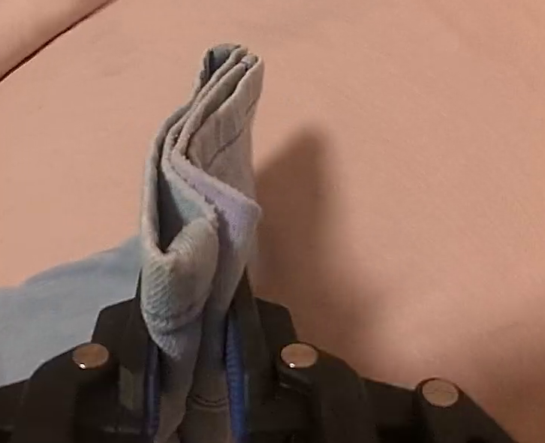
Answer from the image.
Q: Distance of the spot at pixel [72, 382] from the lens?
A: 75 millimeters
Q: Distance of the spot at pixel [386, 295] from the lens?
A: 182 millimeters
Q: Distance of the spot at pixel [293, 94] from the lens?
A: 266 millimeters
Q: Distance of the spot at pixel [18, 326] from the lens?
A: 227 millimeters
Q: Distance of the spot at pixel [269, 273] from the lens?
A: 209 millimeters
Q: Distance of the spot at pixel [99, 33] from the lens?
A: 448 millimeters
